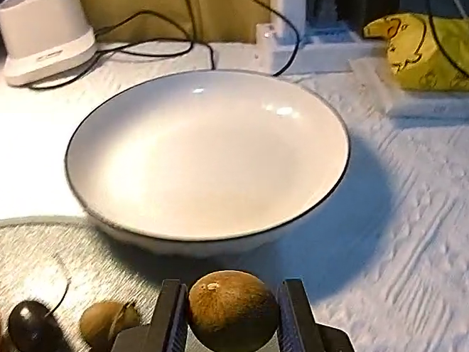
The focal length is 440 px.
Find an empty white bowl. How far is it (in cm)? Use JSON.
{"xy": [101, 139], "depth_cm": 29.4}
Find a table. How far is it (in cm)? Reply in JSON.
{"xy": [435, 253], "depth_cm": 22.7}
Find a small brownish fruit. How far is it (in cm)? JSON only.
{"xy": [234, 311], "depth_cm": 10.7}
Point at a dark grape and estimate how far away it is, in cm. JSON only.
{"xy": [32, 326], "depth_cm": 17.4}
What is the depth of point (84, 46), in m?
0.414
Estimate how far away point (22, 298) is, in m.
0.210
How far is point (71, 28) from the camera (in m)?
0.426
